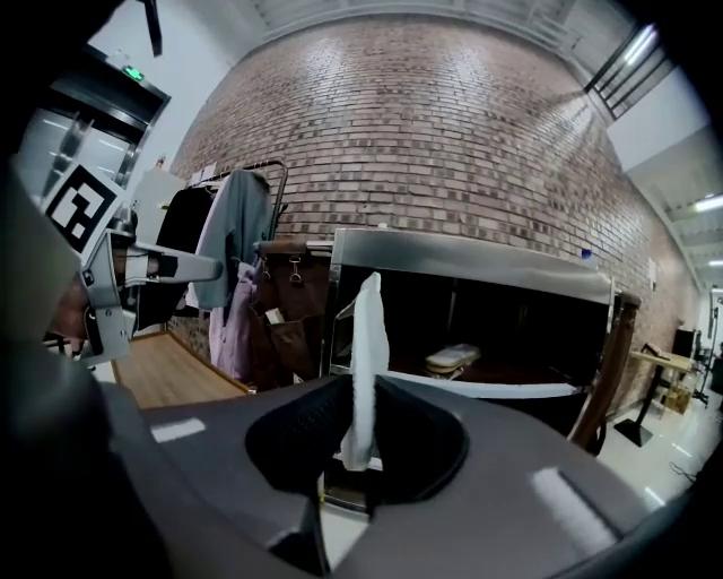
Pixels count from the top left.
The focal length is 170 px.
what depth is the surface at (x=496, y=184) at
Answer in a sentence.
Answer:
I'd say 0.702 metres.
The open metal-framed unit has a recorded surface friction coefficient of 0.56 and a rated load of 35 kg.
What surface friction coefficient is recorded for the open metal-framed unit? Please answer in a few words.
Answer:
A coefficient of 0.56
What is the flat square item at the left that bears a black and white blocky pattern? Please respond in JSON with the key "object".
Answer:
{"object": "fiducial marker"}
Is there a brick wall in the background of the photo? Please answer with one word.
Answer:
Yes
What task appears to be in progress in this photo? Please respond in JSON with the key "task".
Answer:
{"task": "placing a thin white item, apparently a slipper, into the open metal-framed shelf"}
Of the surface at (x=257, y=202) and the spot at (x=508, y=390), is the latter farther from the camera? True or false?
Answer:
false
